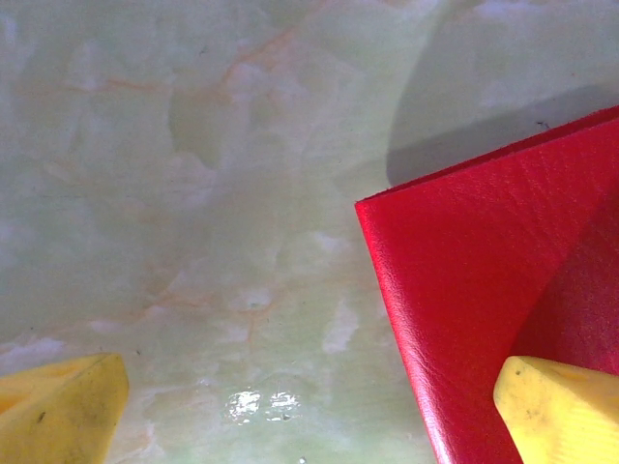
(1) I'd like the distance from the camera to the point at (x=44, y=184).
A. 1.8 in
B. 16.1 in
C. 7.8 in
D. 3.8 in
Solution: D
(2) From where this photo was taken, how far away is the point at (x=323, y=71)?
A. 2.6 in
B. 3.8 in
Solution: B
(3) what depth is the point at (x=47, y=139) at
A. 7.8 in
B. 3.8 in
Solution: B
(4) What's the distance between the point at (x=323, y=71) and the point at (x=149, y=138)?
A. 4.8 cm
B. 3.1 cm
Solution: A
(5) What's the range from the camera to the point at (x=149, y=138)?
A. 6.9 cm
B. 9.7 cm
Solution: B
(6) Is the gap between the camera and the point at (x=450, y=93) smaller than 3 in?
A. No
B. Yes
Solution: A
